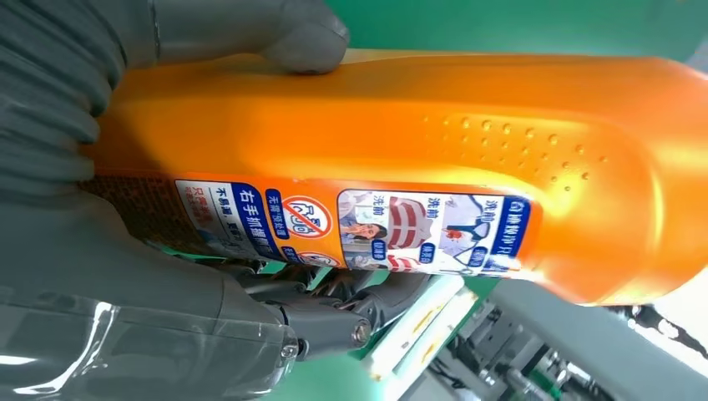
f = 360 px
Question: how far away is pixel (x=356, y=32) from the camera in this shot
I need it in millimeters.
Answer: 238 mm

